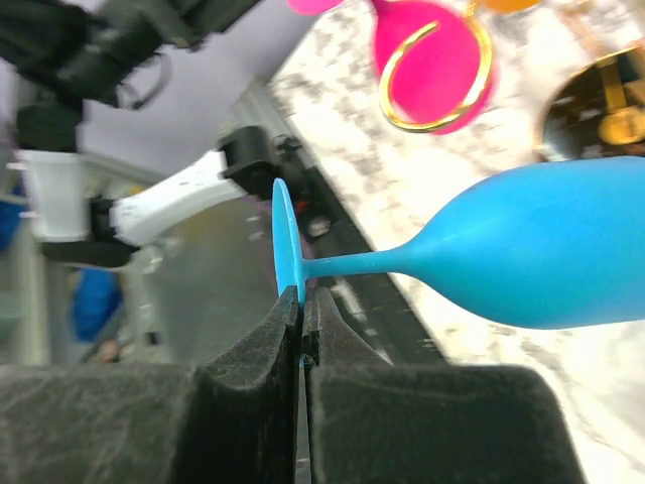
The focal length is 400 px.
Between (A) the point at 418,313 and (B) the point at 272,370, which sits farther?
(A) the point at 418,313

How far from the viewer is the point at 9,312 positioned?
1855 millimetres

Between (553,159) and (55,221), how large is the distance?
588 millimetres

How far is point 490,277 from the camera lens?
15.7 cm

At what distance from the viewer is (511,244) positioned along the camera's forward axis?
0.152m

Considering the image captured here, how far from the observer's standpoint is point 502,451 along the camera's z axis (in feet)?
0.098

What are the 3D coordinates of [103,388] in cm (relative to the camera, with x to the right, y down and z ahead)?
(-1.9, 1.2, 3.3)

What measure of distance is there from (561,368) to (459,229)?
298mm

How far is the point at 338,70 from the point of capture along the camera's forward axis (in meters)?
0.643

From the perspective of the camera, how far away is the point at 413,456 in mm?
30

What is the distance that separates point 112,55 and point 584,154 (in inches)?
17.72

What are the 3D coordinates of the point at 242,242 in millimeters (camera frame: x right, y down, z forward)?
(-147, -2, 711)

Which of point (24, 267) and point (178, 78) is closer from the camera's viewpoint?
point (178, 78)

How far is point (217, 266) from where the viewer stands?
0.747m

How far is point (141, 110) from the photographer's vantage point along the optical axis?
72.8cm

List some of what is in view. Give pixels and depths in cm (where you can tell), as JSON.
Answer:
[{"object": "gold ring", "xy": [435, 73]}, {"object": "bowl", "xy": [545, 252], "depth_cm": 14.9}]

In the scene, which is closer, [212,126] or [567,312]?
[567,312]

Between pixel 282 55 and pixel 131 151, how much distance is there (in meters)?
0.352
